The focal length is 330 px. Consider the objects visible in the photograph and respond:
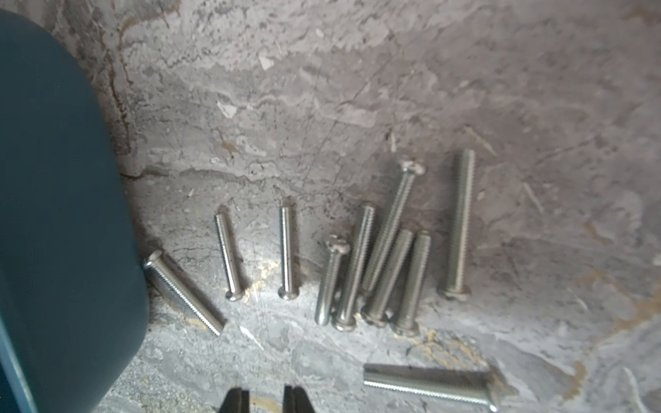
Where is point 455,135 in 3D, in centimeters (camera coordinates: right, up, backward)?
(3.4, 1.9, -10.4)

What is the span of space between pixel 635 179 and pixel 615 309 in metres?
0.036

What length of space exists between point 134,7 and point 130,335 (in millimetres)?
116

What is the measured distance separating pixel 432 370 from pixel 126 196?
0.135 metres

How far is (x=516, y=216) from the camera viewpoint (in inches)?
4.26

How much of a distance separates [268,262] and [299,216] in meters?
0.022

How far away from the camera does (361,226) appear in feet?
0.372

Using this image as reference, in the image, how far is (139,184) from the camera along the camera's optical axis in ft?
0.403

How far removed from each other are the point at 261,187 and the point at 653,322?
0.395ft

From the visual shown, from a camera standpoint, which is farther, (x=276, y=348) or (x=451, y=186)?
(x=276, y=348)

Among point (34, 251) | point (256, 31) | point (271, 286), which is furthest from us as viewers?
point (271, 286)

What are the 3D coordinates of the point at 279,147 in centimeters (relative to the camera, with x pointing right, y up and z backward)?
(-1.8, 1.9, -11.2)

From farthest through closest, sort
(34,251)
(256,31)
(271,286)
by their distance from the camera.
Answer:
(271,286)
(256,31)
(34,251)

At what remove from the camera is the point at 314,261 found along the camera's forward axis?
0.122 metres

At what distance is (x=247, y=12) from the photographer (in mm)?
101

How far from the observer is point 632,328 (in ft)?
0.370

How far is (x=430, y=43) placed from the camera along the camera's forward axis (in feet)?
0.322

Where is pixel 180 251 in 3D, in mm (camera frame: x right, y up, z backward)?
(-63, -18, -129)

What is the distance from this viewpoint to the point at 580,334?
11.5cm

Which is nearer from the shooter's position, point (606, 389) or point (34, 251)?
point (34, 251)

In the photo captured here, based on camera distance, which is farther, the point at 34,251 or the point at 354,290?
the point at 354,290

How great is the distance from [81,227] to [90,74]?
2.24 inches

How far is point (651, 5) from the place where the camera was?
9.2cm
